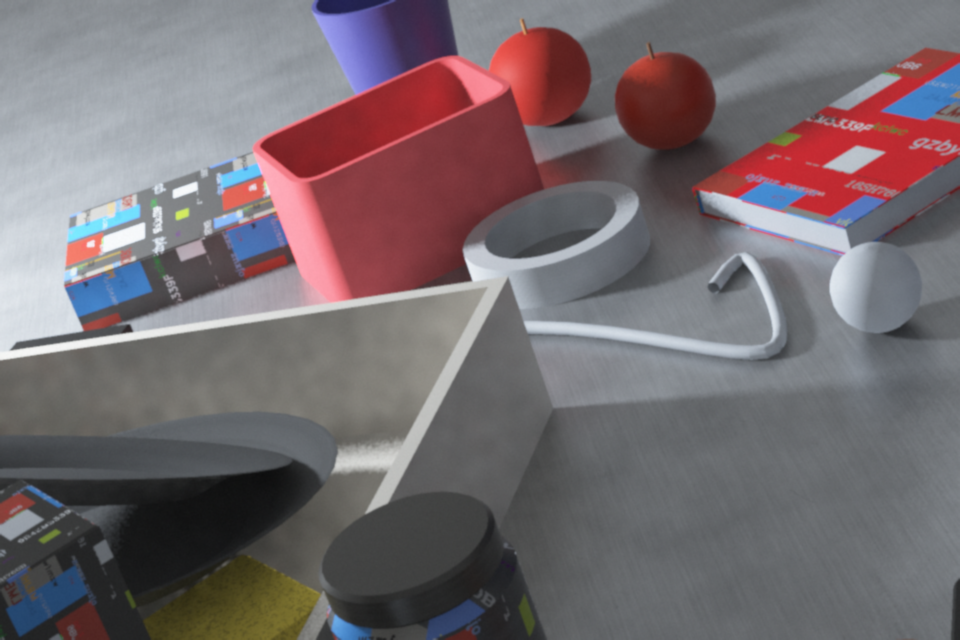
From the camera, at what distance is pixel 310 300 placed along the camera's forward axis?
1275mm

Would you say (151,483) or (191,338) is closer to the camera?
(151,483)

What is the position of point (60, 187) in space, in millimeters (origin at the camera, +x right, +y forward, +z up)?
(-305, 1591, 96)

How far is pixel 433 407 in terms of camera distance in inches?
37.19

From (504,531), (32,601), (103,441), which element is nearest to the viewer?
(32,601)

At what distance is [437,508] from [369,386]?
0.273 metres

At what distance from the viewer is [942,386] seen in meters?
0.977

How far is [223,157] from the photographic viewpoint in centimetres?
153.9

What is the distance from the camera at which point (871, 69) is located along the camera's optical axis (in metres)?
1.320

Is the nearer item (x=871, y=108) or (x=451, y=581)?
(x=451, y=581)

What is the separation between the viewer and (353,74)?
1.421 metres

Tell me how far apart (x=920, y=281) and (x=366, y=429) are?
28.3 centimetres

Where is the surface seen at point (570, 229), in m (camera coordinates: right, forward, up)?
(0.052, 1.247, 0.052)

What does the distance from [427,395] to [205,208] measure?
13.23 inches

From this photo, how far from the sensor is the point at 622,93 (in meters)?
1.288

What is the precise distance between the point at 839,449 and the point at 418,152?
1.174 ft

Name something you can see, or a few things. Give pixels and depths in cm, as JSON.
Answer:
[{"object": "book", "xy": [851, 162], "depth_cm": 117.0}]

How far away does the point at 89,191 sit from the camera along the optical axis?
1.563m
